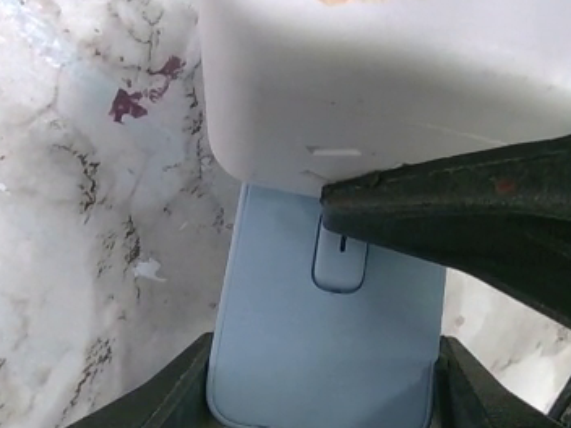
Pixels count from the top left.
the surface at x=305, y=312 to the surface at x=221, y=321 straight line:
16 millimetres
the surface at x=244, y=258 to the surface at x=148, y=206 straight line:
72 millimetres
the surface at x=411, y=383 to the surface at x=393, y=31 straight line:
71 millimetres
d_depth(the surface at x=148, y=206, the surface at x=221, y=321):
67 millimetres
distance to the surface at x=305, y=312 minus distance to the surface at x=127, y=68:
-62 millimetres
